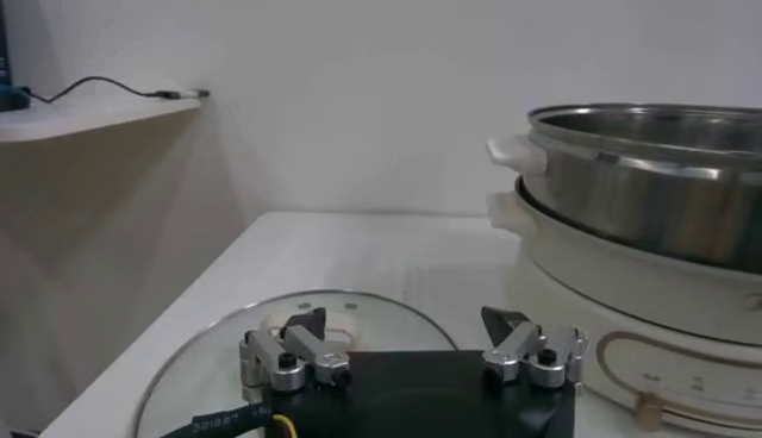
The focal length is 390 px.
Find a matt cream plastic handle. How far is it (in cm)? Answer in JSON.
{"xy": [514, 152], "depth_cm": 33.9}
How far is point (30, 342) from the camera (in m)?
0.949
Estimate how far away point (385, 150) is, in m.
0.694
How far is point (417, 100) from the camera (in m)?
0.656
